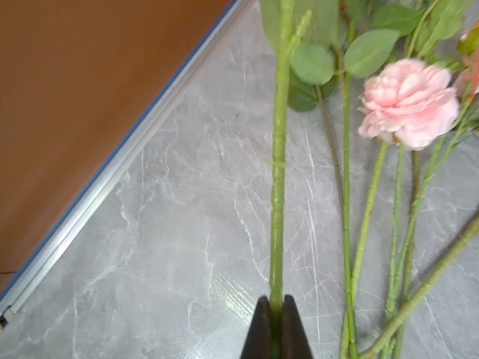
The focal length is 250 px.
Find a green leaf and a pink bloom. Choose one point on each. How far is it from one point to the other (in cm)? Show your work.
Green leaf: at (369, 50), depth ~ 22.7 cm
Pink bloom: at (410, 104), depth ~ 19.0 cm
Offset across the image ~ 5.8 cm
Depth offset = 22.7 - 19.0 = 3.7 cm
Distance = sqrt(offset across the image**2 + depth offset**2) = sqrt(5.8**2 + 3.7**2) = 6.9 cm
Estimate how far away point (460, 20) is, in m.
0.23
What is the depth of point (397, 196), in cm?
24.2
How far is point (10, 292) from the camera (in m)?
0.30
